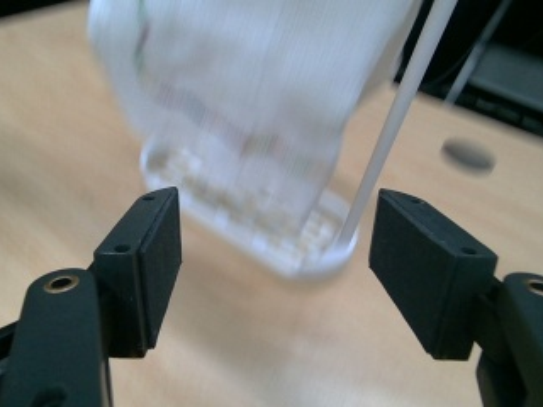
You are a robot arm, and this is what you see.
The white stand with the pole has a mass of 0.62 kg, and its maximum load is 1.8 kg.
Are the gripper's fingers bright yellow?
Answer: No, they're black.
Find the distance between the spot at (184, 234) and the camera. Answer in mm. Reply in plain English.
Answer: Looks like 251 millimeters.
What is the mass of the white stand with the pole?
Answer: The white stand has a mass of 0.62 kg.
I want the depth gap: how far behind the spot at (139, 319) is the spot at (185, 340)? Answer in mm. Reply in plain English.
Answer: 126 millimeters.
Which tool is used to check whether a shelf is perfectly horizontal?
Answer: A spirit level
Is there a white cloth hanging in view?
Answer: Yes, a white cloth hangs near the top of the photo.
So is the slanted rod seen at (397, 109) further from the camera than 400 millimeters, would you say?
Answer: Nope.
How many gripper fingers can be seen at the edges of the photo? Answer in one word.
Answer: Two
